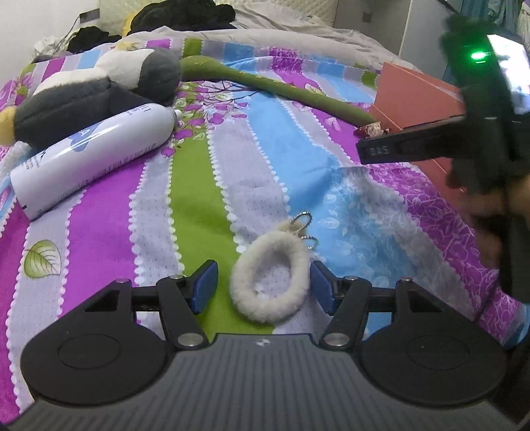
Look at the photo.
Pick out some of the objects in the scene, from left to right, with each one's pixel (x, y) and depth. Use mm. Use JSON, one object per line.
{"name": "white spray can", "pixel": [101, 144], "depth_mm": 217}
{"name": "white fluffy ring", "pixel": [245, 299], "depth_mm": 143}
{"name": "beige blanket", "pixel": [359, 49], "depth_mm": 767}
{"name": "pink box", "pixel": [405, 97], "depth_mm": 307}

